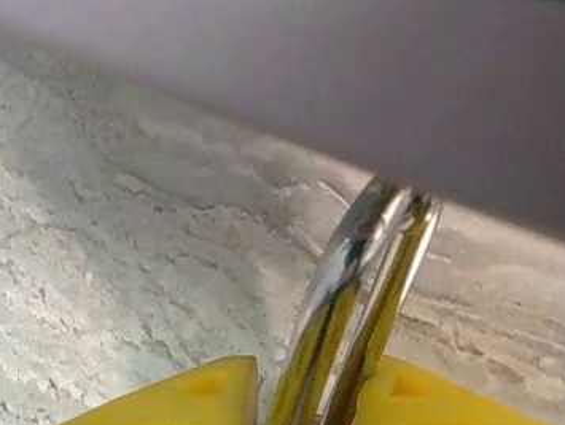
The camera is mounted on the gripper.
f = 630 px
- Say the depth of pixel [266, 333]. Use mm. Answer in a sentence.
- Seen from the camera, pixel [266, 333] lies at a depth of 113 mm.
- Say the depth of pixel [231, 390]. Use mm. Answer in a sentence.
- Seen from the camera, pixel [231, 390] lies at a depth of 79 mm.
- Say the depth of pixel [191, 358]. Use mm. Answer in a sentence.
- Seen from the camera, pixel [191, 358] lies at a depth of 118 mm.
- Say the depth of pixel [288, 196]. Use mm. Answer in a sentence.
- Seen from the camera, pixel [288, 196] lies at a depth of 108 mm.
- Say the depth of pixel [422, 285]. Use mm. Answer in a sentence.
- Seen from the camera, pixel [422, 285] lies at a depth of 103 mm.
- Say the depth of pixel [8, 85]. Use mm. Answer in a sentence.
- Seen from the camera, pixel [8, 85] lies at a depth of 124 mm.
